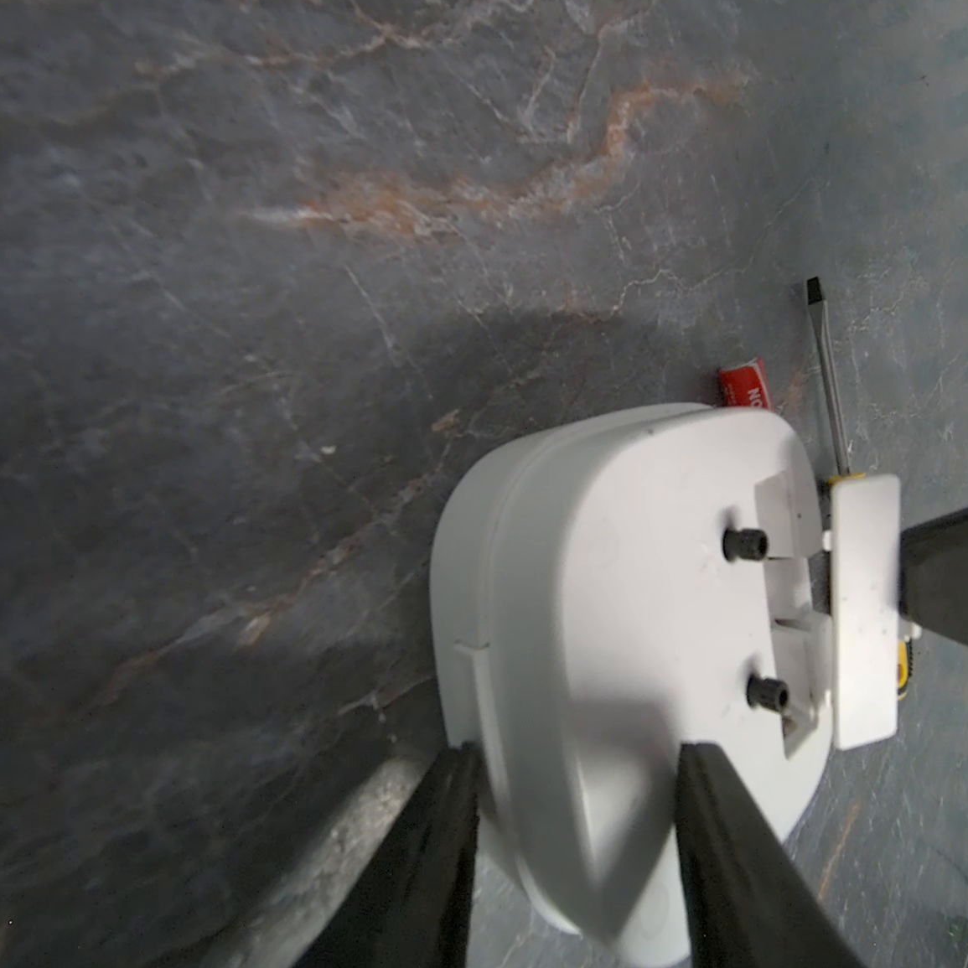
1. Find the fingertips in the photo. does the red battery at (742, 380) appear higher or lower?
higher
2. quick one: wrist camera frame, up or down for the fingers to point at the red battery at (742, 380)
up
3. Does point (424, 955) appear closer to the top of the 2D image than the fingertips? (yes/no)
no
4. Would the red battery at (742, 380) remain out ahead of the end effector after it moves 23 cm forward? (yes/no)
no
